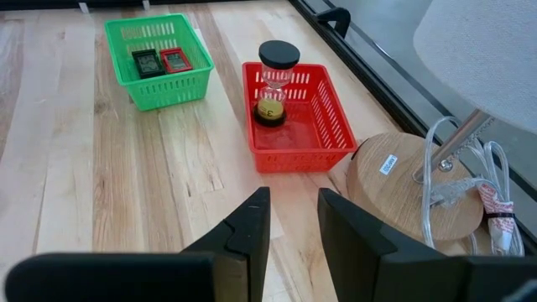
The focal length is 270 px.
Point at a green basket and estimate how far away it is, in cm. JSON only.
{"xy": [159, 33], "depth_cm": 42.1}
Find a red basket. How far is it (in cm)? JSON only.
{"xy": [317, 132], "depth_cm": 36.8}
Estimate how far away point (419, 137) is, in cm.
37.2
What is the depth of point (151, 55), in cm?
41.2
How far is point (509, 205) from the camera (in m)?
0.275
